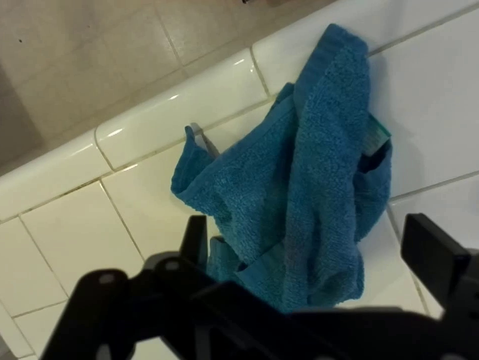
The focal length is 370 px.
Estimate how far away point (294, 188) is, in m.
0.247
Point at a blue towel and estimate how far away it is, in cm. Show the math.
Location: (316, 175)
Endpoints: (185, 204), (392, 149)
Size in pixels = √((392 - 185)² + (204 - 149)²) = 214 px
Real size ≈ 15.0 cm
Depth = focal length · real size / size in pixels = 370 · 15.0 / 214 = 25.9 cm
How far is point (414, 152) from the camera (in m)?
0.262
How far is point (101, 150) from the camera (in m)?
0.331
